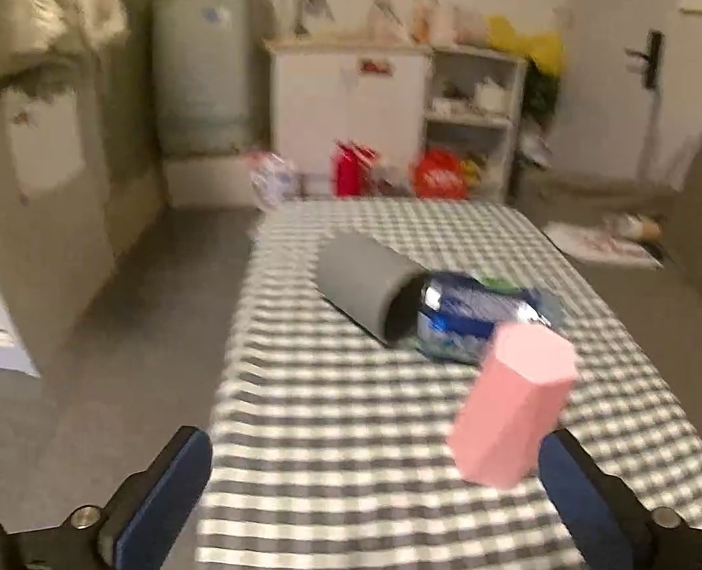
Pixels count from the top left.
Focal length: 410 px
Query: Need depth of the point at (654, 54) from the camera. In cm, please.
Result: 105.7 cm
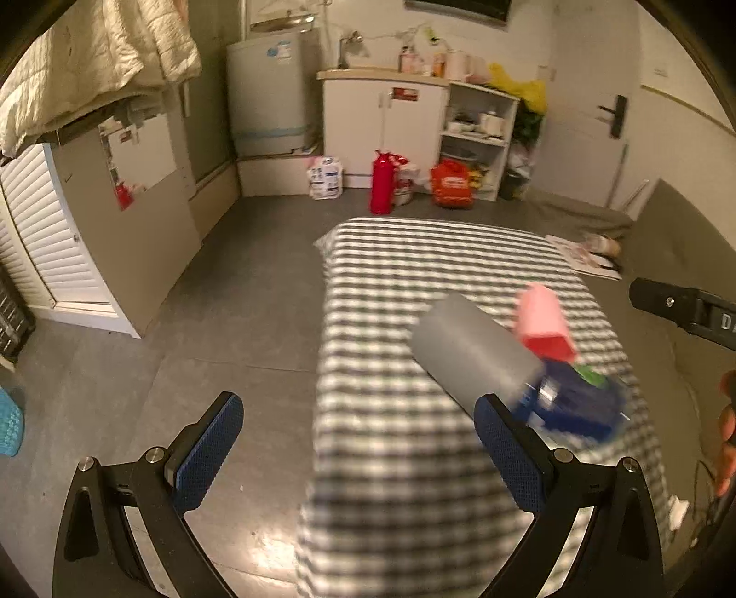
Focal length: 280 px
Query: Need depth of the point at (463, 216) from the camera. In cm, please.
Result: 152.3 cm
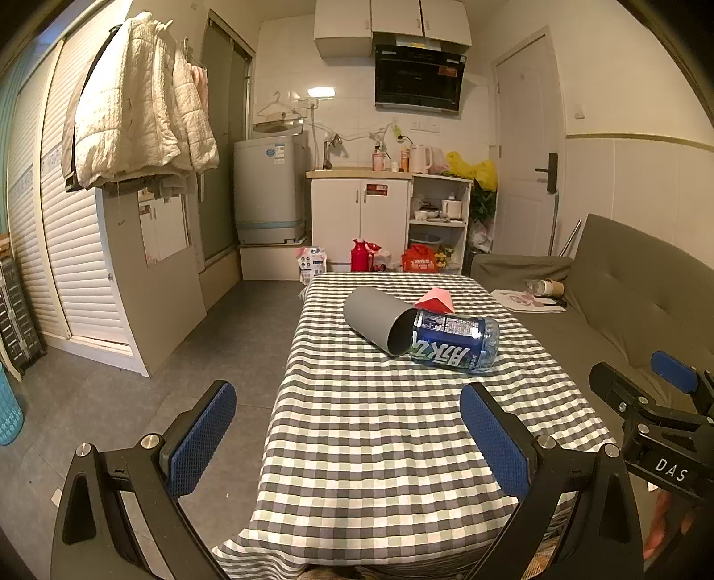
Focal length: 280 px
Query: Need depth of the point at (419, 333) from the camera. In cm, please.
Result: 31.8 cm
